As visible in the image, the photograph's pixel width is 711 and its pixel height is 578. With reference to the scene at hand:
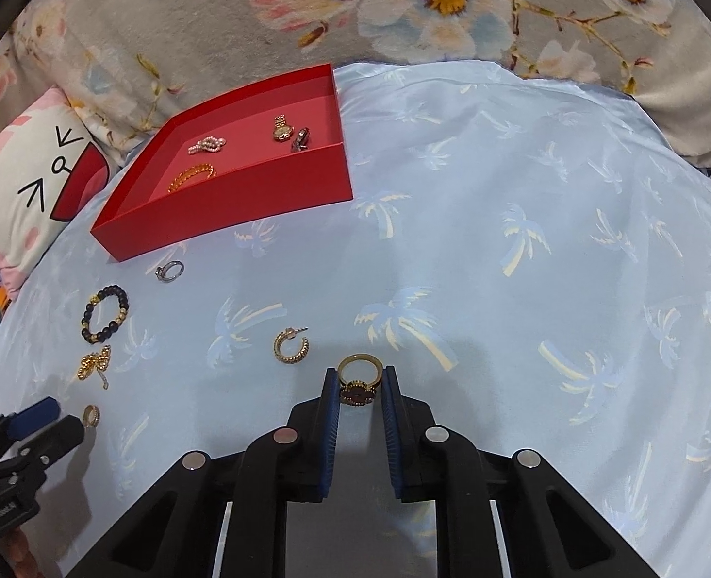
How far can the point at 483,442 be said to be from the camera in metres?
0.104

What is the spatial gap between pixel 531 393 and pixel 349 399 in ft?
0.270

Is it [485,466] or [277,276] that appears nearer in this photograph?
[485,466]

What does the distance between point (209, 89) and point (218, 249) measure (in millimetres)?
396

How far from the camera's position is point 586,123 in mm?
228

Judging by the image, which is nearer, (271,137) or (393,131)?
(393,131)

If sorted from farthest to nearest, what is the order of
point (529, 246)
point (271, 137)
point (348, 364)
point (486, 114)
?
point (271, 137) > point (486, 114) > point (529, 246) > point (348, 364)

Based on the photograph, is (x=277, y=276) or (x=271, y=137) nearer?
(x=277, y=276)

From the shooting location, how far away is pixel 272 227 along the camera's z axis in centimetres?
21.1

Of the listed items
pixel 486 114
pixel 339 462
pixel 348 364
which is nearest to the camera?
pixel 339 462

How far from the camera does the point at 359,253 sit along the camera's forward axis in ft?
0.593

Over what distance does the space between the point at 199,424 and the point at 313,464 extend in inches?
3.77

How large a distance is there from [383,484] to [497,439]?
5.0 centimetres

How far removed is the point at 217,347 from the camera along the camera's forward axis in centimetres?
15.4

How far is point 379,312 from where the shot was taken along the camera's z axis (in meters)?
0.153

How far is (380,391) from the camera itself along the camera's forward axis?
0.125 meters

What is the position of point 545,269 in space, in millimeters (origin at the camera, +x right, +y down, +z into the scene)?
(111, -13, 151)

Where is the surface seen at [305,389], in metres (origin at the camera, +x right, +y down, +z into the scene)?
(-0.023, 0.046, 0.132)

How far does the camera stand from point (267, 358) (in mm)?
145

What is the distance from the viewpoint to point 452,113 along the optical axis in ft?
0.889

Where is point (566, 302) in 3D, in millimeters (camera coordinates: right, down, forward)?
(116, 6, 136)

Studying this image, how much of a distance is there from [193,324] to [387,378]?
12.8 cm

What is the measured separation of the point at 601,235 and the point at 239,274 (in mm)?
256
